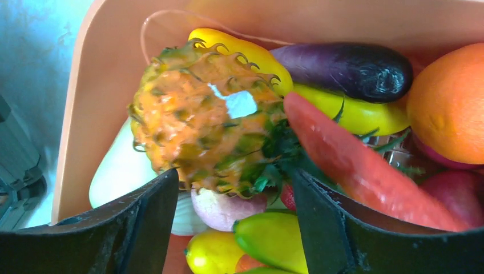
[request] Knock the dark purple toy aubergine into the round orange toy: which way does the round orange toy go on camera, left or right?
[reply] Right
[request] A hand sweeping in sideways from the left side of the frame would come level with which one first, the dark purple toy aubergine or the round orange toy?
[reply] The dark purple toy aubergine
[request] If a scanner swept across the photo starting from its left edge, which would it reach first, the long red toy pepper seen at (348, 165) or the orange-and-green plastic pineapple?
[reply] The orange-and-green plastic pineapple
[request] If this were one lens of a stereo pair, which would show the smaller disparity between left and right images: the long red toy pepper seen at (348, 165) or the dark purple toy aubergine?
[reply] The dark purple toy aubergine
[request] In the picture, if the long red toy pepper seen at (348, 165) slid a little to the right, would the sideways gap between the long red toy pepper seen at (348, 165) and the orange-and-green plastic pineapple widen?
[reply] Yes
[request] With +z pointing forward from the camera, does the dark purple toy aubergine have the lesser z coordinate compared with the orange-and-green plastic pineapple?
[reply] No
